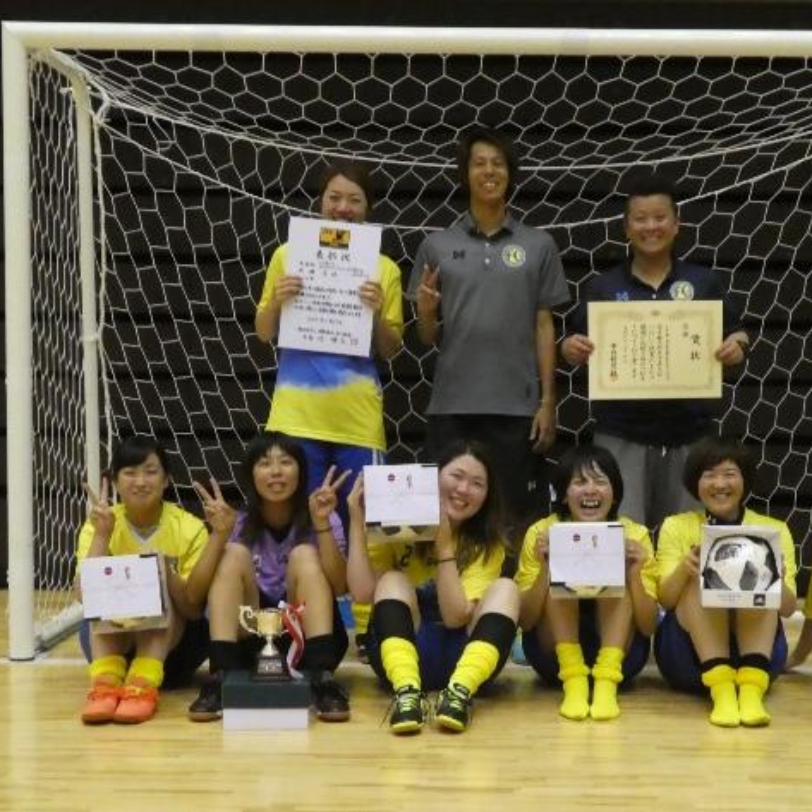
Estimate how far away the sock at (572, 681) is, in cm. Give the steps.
Edges: (571, 642), (575, 720)
Real span across the view ≈ 23.1 cm
Span in the image = √((575 - 571)² + (720 - 642)²) = 78 px
Focal length ≈ 1160 px
Distance = focal length × real span / span in the image = 1160 × 23.1 / 78 = 343.5 cm
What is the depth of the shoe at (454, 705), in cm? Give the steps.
Edges: (457, 683), (457, 733)
Real span across the view ≈ 14.0 cm
Span in the image = 733 - 683 = 50 px
Distance = focal length × real span / span in the image = 1160 × 14.0 / 50 = 324.8 cm
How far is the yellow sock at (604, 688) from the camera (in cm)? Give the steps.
Edges: (608, 646), (605, 720)
Real span across the view ≈ 21.6 cm
Span in the image = √((608 - 605)² + (720 - 646)²) = 74 px
Distance = focal length × real span / span in the image = 1160 × 21.6 / 74 = 338.6 cm
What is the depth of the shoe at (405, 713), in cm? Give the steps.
Edges: (406, 686), (406, 735)
Real span across the view ≈ 13.7 cm
Span in the image = 735 - 686 = 49 px
Distance = focal length × real span / span in the image = 1160 × 13.7 / 49 = 324.3 cm
